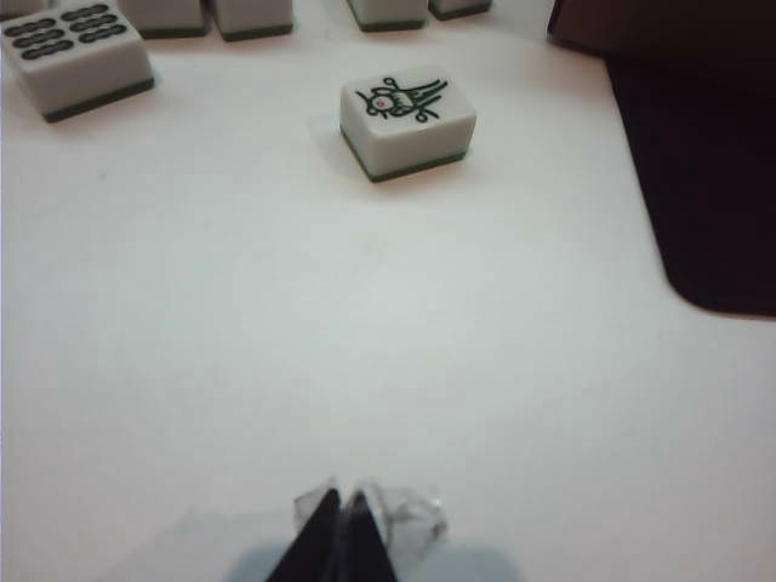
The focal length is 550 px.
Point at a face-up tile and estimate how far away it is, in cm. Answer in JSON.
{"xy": [406, 121], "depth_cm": 19.8}
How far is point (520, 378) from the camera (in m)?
0.173
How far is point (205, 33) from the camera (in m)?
0.245
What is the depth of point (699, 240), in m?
0.212
